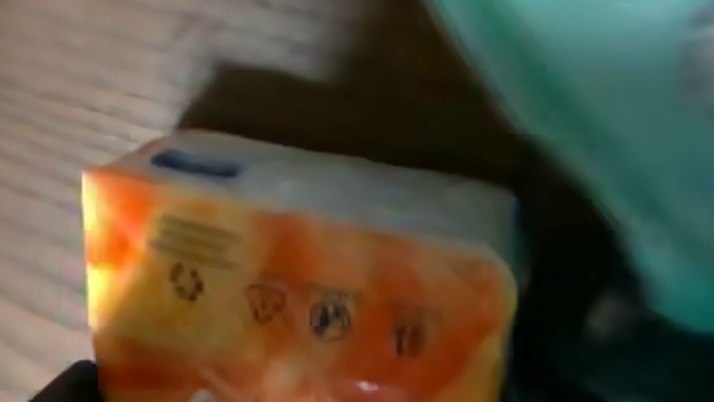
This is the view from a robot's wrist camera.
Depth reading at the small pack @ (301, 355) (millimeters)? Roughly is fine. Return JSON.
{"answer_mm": 74}
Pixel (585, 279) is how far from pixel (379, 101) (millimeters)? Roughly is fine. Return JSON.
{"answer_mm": 37}
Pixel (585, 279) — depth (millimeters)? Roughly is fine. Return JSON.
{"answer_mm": 92}
